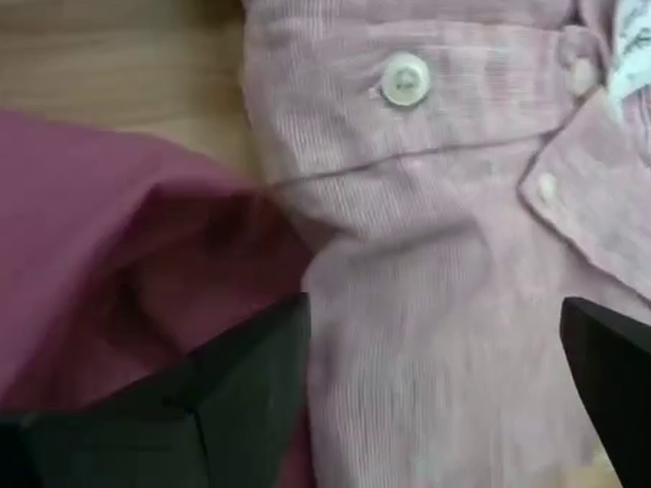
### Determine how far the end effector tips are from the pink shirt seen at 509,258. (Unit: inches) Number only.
1.6

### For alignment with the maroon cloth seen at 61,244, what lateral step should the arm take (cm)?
6.7 left

